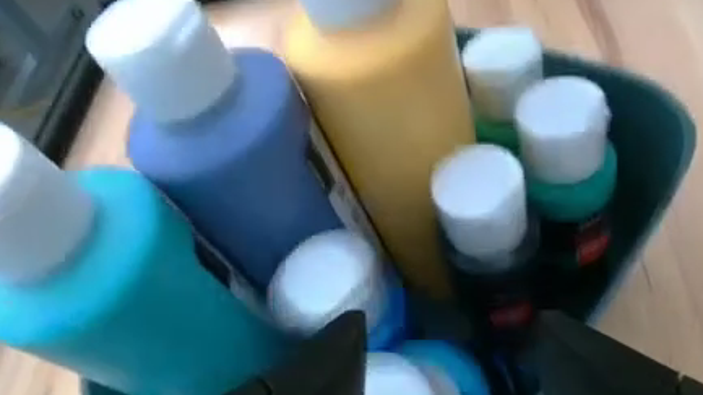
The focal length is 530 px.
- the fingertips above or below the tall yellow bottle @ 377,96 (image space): below
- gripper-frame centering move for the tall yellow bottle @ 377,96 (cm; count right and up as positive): -2, 5
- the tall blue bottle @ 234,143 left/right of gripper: left
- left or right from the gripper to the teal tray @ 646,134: right
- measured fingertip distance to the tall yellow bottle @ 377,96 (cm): 7
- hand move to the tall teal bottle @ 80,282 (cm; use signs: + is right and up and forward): -8, 1, 1
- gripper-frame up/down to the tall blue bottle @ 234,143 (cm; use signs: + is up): 4
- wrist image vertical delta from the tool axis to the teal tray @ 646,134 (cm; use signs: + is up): 3
